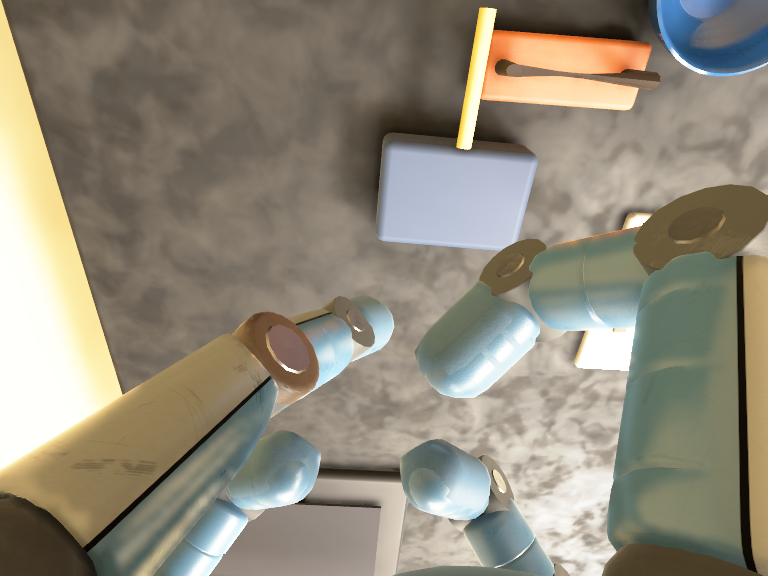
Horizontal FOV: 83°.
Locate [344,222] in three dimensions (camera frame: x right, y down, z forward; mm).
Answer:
(-39, -65, 432)

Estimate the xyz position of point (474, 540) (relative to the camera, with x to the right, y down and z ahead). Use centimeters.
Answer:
(3.1, 8.5, 14.7)

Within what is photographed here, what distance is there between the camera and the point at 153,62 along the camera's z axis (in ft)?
1.190

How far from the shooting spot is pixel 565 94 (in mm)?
356

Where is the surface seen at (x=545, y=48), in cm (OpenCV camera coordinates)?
(12.5, -18.6, 33.9)

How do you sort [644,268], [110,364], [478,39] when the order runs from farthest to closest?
1. [110,364]
2. [478,39]
3. [644,268]

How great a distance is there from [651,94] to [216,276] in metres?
0.443

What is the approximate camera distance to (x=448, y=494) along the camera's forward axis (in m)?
0.131

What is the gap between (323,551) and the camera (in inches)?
26.35

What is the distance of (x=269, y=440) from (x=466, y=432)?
0.485 m

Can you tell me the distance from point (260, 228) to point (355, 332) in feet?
1.082

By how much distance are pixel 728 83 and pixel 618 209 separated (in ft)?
0.420

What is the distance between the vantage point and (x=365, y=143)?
395mm

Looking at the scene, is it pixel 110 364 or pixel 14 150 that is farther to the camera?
pixel 110 364

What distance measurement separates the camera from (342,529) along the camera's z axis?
0.641 meters

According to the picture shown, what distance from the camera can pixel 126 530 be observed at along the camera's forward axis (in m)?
0.053

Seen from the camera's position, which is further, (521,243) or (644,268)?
(521,243)

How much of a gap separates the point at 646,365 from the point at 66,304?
78.9cm

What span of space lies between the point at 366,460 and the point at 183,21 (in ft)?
1.763

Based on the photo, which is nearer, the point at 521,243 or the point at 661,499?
the point at 661,499

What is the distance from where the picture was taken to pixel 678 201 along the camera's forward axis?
0.279 feet

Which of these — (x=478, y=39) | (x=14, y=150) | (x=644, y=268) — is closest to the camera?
(x=644, y=268)

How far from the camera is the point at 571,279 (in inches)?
3.72
